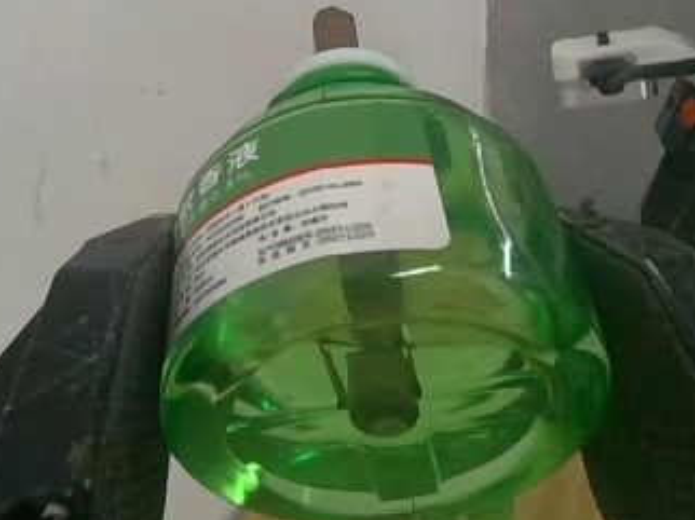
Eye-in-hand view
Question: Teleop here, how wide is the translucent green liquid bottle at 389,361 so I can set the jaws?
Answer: 0.045 meters

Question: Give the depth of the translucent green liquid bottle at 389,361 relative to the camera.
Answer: 0.073 meters

